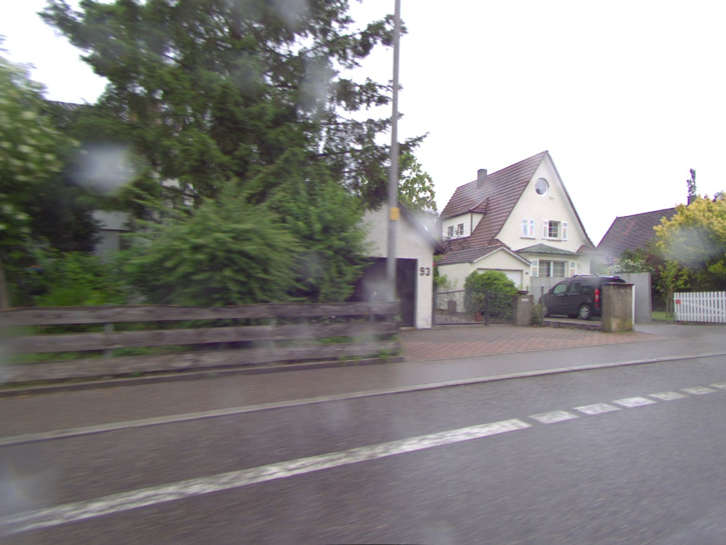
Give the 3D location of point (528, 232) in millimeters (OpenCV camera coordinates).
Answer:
(11494, -2687, 30655)

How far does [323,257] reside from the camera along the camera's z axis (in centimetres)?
802

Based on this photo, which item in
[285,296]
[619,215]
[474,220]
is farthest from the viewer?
[619,215]

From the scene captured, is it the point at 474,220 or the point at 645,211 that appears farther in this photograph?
the point at 645,211

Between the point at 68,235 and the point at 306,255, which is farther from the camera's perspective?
the point at 68,235

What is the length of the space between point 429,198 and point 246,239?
40217 mm

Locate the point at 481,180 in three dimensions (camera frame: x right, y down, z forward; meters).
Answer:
(9.96, -7.38, 37.23)

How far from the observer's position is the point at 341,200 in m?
8.60

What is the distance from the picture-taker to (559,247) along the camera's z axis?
32.0 m

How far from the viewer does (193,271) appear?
21.1ft

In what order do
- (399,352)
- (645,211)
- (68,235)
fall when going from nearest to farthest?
(399,352)
(68,235)
(645,211)

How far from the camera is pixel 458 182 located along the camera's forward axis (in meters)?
42.2

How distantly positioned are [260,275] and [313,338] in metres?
1.33

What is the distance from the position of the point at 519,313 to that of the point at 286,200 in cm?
995

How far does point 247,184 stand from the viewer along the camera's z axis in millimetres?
8208

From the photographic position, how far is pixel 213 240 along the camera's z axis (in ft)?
20.4

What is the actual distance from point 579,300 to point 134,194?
1678 centimetres

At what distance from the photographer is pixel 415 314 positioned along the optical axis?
13.8 metres

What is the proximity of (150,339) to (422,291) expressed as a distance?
30.8 feet

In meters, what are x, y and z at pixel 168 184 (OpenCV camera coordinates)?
(-3.81, -1.65, 8.89)

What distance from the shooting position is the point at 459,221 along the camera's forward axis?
3498 cm

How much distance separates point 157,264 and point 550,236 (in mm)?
29266

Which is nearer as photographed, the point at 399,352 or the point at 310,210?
the point at 399,352
